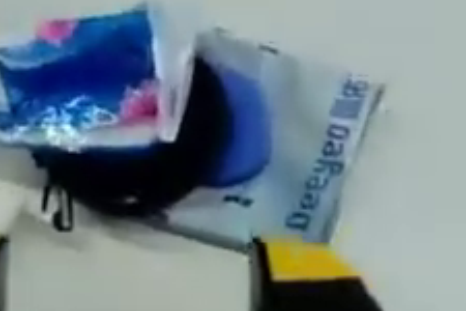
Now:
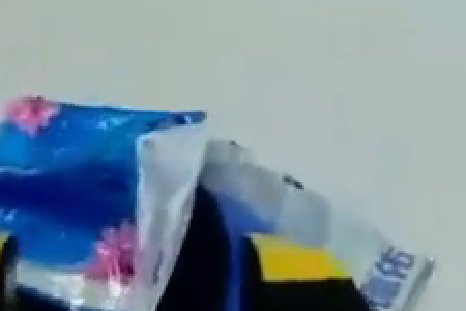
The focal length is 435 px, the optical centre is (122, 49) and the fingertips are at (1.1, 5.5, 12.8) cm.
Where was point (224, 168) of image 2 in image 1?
[213, 48]
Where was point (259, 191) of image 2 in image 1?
[242, 58]
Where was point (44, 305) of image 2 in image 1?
[80, 158]
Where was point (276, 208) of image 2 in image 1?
[256, 69]
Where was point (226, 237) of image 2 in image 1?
[223, 89]
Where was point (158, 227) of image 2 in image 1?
[171, 72]
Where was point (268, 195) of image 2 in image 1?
[249, 60]
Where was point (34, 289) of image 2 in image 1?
[72, 150]
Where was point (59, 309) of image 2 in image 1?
[92, 156]
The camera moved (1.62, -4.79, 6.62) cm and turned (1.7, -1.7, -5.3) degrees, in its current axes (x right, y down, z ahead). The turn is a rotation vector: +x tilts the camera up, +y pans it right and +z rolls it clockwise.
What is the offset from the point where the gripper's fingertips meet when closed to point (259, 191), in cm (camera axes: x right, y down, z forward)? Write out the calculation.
Match in image 1: (242, 58)
Lens distortion: too large to triangulate
Estimated depth ≈ 19.5 cm
Right of the camera ≈ 6.7 cm
Down from the camera ≈ 6.9 cm
Offset = (right, down, depth) - fingertips = (6.7, 6.9, 19.5) - (1.1, 5.5, 12.8) = (5.6, 1.4, 6.7) cm
If I closed now, would that point be between the fingertips? no
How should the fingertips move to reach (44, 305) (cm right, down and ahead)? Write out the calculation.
Match in image 1: (80, 158)
Lens distortion: too large to triangulate
Estimated depth ≈ 16.4 cm
Right of the camera ≈ -3.4 cm
Down from the camera ≈ 11.2 cm
Offset = (right, down, depth) - fingertips = (-3.4, 11.2, 16.4) - (1.1, 5.5, 12.8) = (-4.5, 5.7, 3.6) cm
If I closed now, would that point be between the fingertips? no
